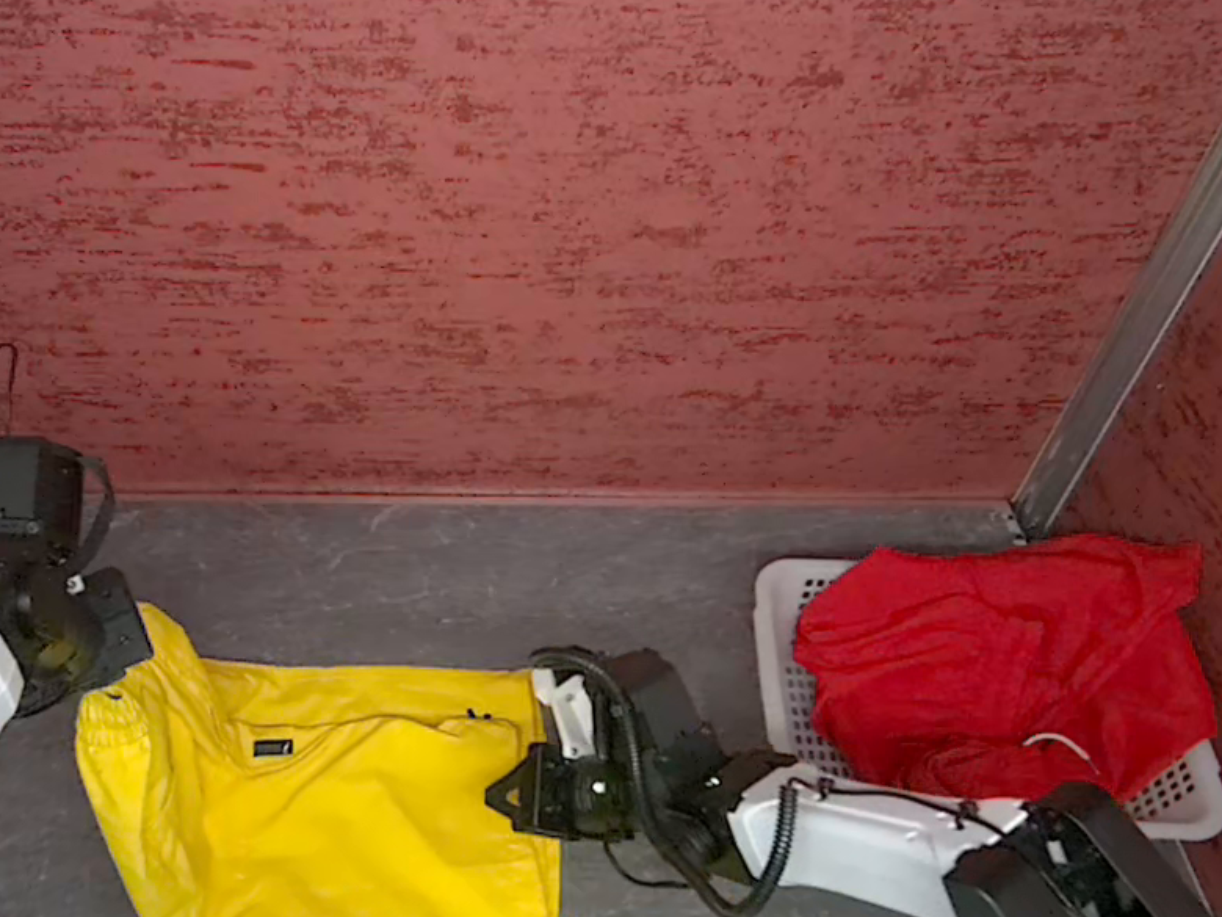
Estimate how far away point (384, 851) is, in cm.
97.2
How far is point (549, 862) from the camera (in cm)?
96.5
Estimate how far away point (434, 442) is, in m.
1.21
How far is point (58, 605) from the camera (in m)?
0.60
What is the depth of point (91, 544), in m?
0.69
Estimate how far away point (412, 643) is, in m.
1.12
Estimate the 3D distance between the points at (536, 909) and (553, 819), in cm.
13.6
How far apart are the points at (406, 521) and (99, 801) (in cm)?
54.7
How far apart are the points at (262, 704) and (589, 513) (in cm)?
42.3
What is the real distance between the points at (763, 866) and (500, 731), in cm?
37.6
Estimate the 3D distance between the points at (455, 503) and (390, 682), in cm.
27.5
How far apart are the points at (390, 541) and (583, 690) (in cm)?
48.9
